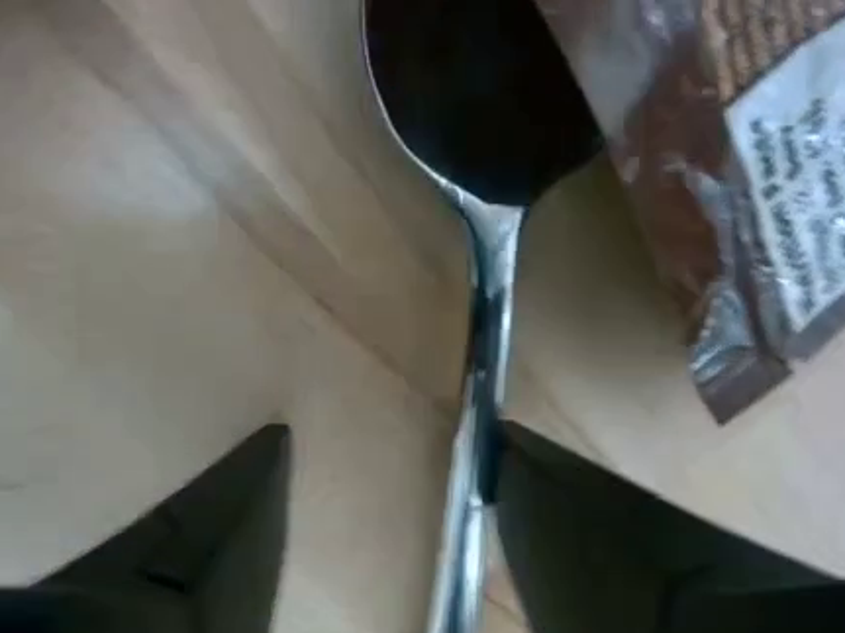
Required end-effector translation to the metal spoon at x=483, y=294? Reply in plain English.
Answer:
The displacement from the fingertips to the metal spoon at x=483, y=294 in the end-effector frame is 1.1 cm to the right, 3.0 cm up and 0.3 cm back.
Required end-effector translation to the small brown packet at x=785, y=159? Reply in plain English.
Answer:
The displacement from the fingertips to the small brown packet at x=785, y=159 in the end-effector frame is 4.6 cm to the right, 5.0 cm up and 1.3 cm back.
